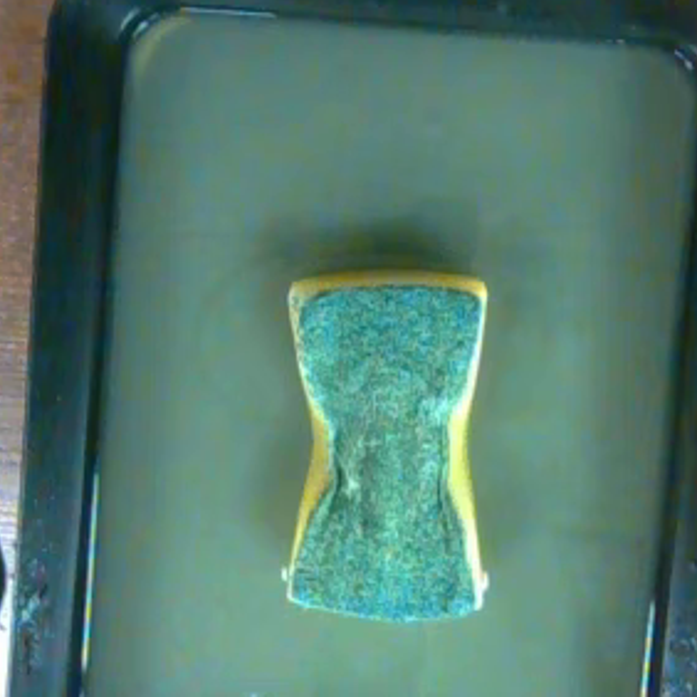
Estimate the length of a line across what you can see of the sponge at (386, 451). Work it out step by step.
Actual size ≈ 9.6 cm
Edge pixels: (386, 273), (386, 619)
Size in pixels = 619 - 273 = 346 px
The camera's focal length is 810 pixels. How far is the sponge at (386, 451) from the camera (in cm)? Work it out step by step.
Depth = focal length · actual size / size in pixels = 810 · 9.6 / 346 = 22.5 cm
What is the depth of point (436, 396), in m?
0.219
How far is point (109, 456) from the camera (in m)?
0.248
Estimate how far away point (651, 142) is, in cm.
24.0
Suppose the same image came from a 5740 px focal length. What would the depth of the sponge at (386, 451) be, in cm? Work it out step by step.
Depth = focal length · actual size / size in pixels = 5740 · 9.6 / 346 = 159.3 cm
